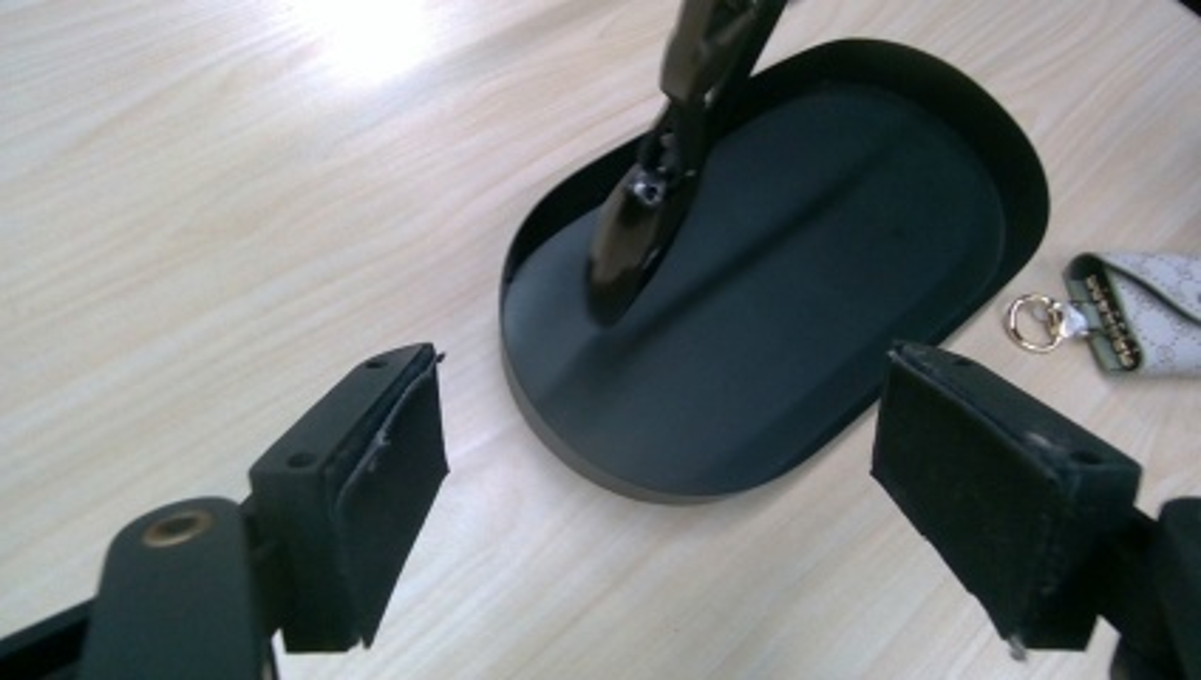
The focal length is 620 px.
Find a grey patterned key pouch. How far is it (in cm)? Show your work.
Pixel: (1131, 310)
Edge pixels: (1103, 253), (1103, 366)
Apparent span = 366 - 253 = 113 px
Actual span ~ 5.5 cm
Depth = focal length * actual span / apparent span = 620 * 5.5 / 113 = 30.2 cm
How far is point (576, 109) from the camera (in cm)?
31.9
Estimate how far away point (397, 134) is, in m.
0.30
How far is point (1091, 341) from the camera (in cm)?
30.4
